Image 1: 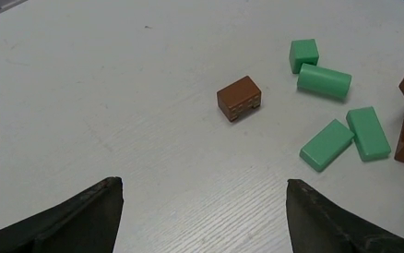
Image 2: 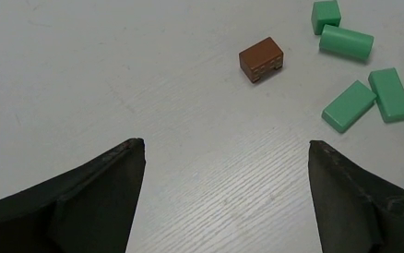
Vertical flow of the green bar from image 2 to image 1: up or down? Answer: Down
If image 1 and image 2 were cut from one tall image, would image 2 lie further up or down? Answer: Down
